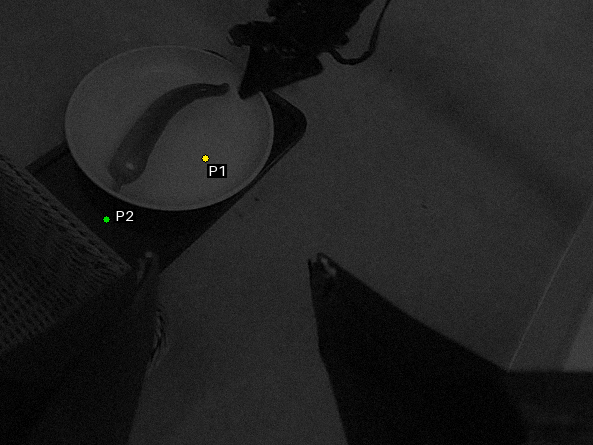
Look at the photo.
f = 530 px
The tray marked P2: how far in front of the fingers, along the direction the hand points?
31.6 cm in the pointing direction.
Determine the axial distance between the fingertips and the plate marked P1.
Something like 38.1 cm.
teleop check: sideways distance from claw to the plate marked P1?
3.2 cm to the left to line up with the plate marked P1.
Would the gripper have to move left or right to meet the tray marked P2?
Should be left.
